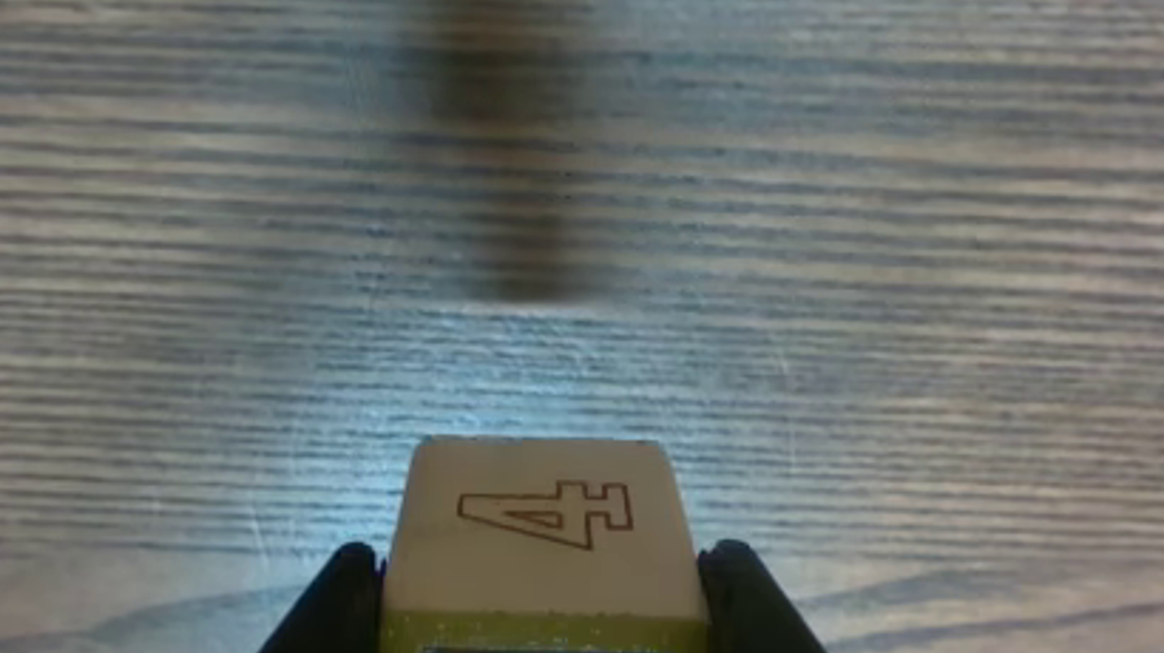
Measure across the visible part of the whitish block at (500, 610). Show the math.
Actual size ≈ 2.8 cm
Edge pixels: (384, 610), (705, 610)
Size in pixels = 705 - 384 = 321 px
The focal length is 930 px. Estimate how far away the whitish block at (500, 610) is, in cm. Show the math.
Distance from the camera = focal length × actual size / size in pixels = 930 × 2.8 / 321 = 8.1 cm
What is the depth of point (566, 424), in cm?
15.8
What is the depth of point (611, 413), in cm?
15.7
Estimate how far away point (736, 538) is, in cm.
16.5
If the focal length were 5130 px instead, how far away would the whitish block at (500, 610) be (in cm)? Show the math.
Distance from the camera = focal length × actual size / size in pixels = 5130 × 2.8 / 321 = 44.7 cm
